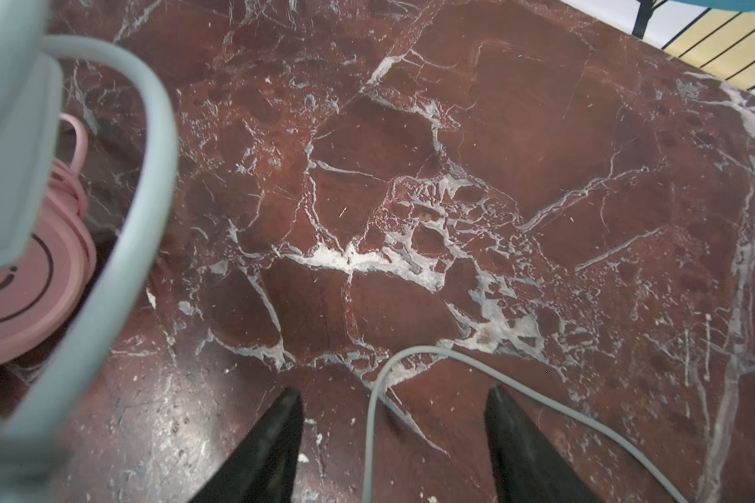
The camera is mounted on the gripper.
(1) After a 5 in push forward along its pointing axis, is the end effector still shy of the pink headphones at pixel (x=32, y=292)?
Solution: no
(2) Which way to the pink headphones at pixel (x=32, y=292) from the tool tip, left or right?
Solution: left
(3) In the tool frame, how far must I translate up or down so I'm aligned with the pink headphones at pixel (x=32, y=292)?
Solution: down: 1.1 in
